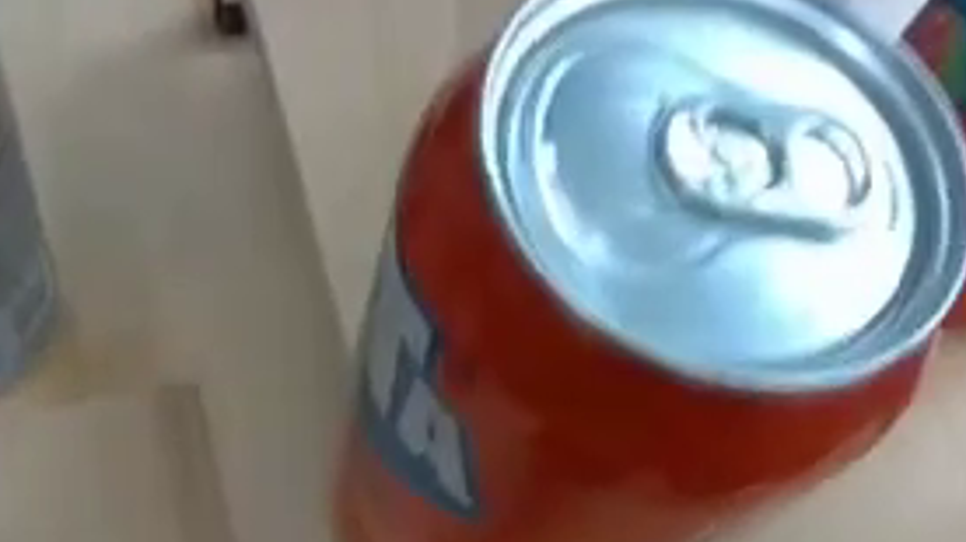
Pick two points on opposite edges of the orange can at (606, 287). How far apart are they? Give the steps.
True size ≈ 5.8 cm
Edges: (385, 230), (920, 369)
Size in the image = √((920 - 385)² + (369 - 230)²) = 553 px
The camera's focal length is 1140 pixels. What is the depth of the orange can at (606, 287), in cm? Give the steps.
Depth = focal length × true size / size in the image = 1140 × 5.8 / 553 = 12.0 cm
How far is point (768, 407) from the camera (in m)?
0.110
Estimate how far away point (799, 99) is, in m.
0.122
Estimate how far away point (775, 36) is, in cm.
12.5
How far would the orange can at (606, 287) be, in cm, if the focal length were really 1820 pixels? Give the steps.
Depth = focal length × true size / size in the image = 1820 × 5.8 / 553 = 19.1 cm
